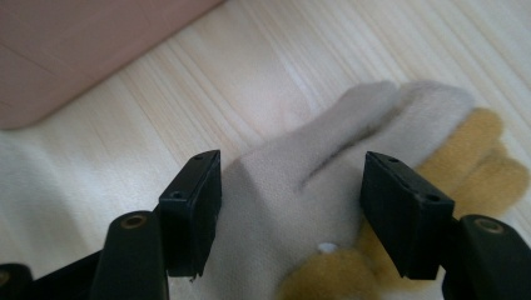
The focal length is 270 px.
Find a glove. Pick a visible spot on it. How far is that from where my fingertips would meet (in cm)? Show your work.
Where the fingertips would meet: pixel (286, 170), depth ≈ 11.2 cm
Glove: pixel (292, 184), depth ≈ 11.2 cm
Forward = object depth - fingertip depth = 11.2 - 11.2 = 0.0 cm
Right of the fingertips ≈ 0.2 cm
Down from the fingertips ≈ 0.6 cm
Total distance = √(forward² + right² + down²) = √(0.0² + 0.2² + 0.6²) = 0.6 cm
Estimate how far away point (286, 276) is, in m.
0.099
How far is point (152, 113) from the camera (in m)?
0.137
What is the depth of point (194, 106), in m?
0.139
